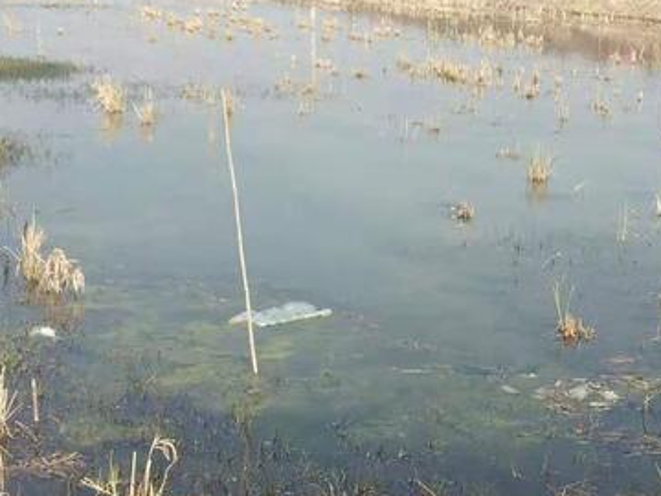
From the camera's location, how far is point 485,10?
43520 mm

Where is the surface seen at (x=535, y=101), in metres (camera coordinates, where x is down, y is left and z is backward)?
(-3.07, -4.30, -21.88)

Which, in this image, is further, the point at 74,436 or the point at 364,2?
the point at 364,2

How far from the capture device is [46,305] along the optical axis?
10.3 m

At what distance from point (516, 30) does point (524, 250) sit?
25034mm

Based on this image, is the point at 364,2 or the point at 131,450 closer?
the point at 131,450

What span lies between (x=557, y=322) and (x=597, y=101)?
12.4m

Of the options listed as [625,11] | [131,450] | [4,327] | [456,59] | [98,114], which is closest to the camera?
[131,450]

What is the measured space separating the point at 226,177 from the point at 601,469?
9.47 m

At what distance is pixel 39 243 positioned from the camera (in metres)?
11.1

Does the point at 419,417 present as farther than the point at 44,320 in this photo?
No

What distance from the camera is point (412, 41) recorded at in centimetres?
3213

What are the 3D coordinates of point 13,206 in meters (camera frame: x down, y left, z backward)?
(-0.54, 4.14, -13.78)

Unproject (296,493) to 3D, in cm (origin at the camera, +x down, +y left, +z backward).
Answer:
(160, 22, -692)

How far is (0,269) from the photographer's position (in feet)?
37.0

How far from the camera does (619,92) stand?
22723mm

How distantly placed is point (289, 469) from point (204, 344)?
8.01 ft

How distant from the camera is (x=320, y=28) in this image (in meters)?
36.1

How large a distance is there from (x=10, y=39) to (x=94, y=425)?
25.8m

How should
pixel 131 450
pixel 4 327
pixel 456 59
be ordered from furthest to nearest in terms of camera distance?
pixel 456 59, pixel 4 327, pixel 131 450

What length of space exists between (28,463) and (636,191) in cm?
1005

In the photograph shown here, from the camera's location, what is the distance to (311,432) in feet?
25.8

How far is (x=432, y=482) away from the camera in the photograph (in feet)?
23.4
